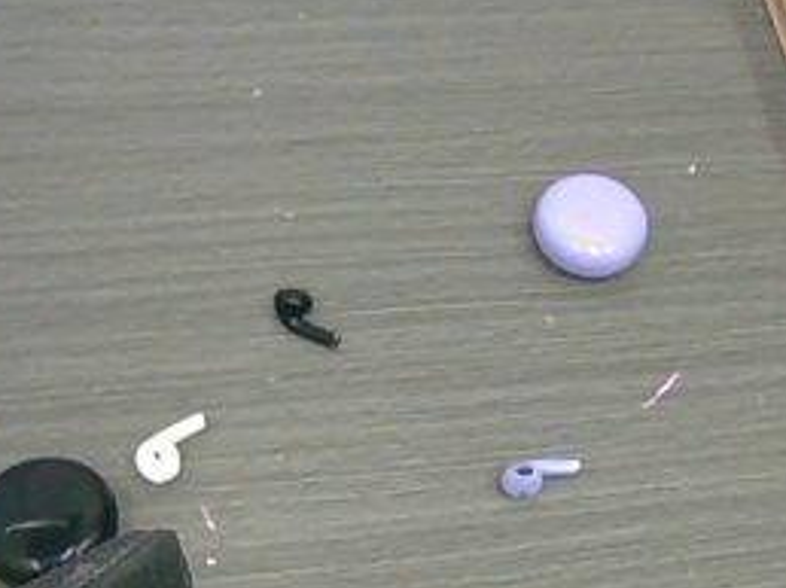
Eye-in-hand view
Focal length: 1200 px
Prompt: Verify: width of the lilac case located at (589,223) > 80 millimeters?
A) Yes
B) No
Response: B

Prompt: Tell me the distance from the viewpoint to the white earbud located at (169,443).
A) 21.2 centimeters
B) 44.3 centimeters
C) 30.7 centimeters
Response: B

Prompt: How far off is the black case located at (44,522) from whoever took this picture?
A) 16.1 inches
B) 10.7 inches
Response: A

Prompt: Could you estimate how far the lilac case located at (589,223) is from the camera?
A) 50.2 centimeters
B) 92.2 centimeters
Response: A

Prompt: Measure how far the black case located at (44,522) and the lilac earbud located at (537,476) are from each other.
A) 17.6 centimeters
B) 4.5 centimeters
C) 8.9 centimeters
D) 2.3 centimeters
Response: A

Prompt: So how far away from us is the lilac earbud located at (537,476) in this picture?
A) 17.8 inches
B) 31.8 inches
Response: A

